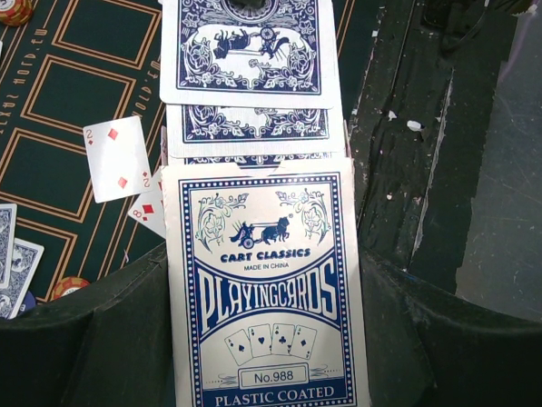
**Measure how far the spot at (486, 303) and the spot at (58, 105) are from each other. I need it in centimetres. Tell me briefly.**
Looks like 52.1 centimeters.

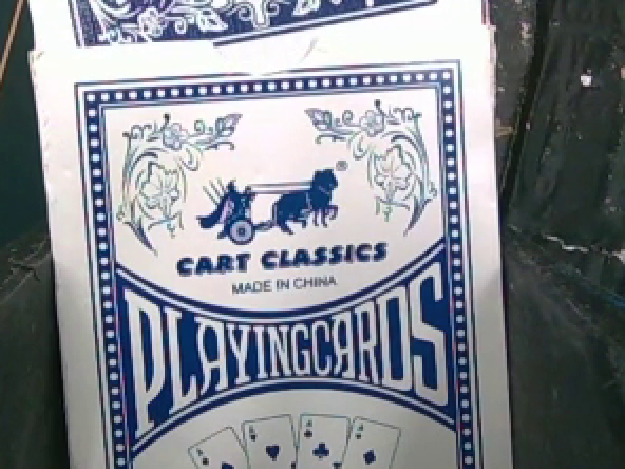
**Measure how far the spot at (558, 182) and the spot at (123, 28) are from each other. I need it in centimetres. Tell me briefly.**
Looks like 30.7 centimeters.

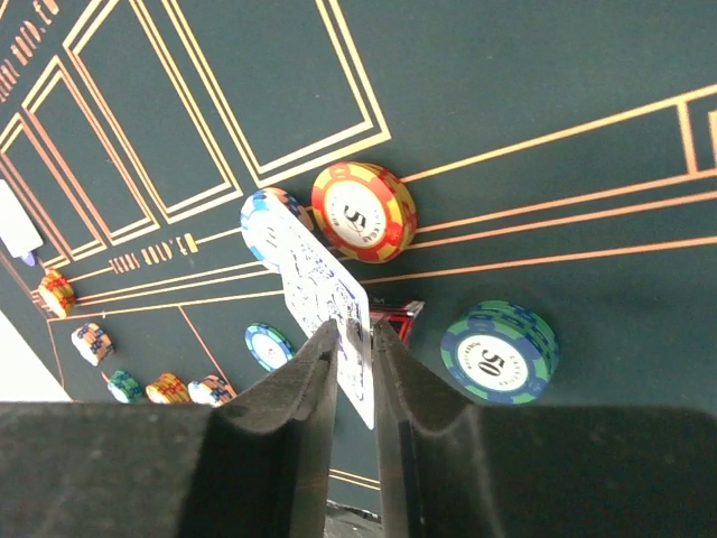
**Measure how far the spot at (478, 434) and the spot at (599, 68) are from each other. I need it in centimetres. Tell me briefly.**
Looks like 11.7 centimeters.

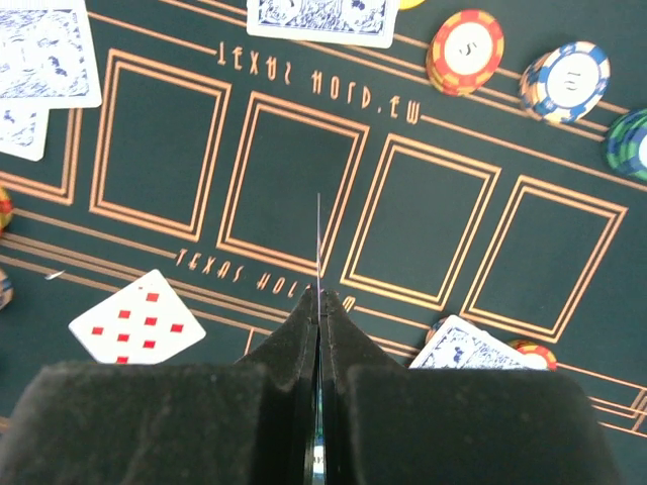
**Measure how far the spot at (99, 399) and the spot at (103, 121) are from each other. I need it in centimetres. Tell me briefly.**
Looks like 27.7 centimeters.

